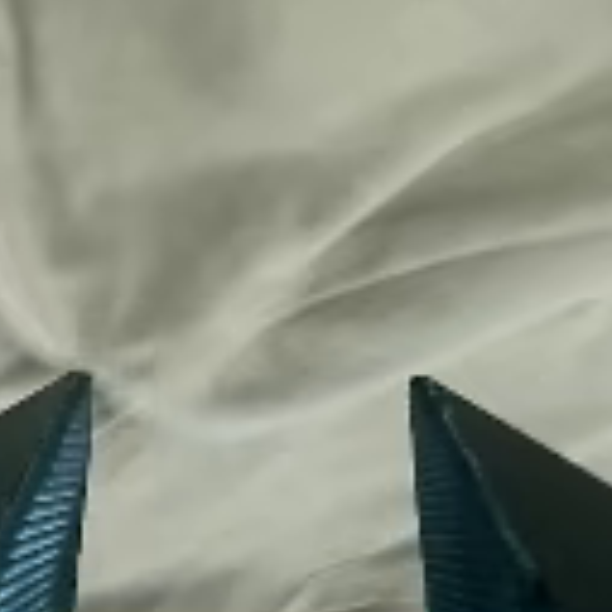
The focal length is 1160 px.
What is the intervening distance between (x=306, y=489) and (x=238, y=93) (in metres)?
0.114

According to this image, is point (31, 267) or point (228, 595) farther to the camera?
point (228, 595)

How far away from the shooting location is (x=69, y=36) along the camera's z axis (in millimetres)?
177

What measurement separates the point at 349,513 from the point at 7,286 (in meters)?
0.117

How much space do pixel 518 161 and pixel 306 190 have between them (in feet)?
0.144

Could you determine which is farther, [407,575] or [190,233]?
[407,575]

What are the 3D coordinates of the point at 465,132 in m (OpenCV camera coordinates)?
(0.030, -0.033, 0.217)

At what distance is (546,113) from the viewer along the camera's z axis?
8.67 inches

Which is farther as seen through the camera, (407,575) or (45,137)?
(407,575)

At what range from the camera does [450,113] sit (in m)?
0.213

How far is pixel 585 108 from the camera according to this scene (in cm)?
22.3

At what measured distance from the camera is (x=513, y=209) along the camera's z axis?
234mm

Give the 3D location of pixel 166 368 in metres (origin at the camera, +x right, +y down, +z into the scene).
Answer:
(-0.028, 0.013, 0.233)

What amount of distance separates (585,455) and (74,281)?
0.153 meters

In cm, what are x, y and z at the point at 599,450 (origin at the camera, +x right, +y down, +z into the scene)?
(7.6, 3.7, 30.4)

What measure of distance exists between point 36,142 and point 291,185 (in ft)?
0.157

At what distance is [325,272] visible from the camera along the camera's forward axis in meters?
0.231

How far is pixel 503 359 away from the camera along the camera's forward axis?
0.871 feet

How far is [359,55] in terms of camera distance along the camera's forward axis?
19.7cm

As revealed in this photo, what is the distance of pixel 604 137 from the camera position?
229 mm

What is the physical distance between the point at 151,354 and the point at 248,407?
0.094 feet
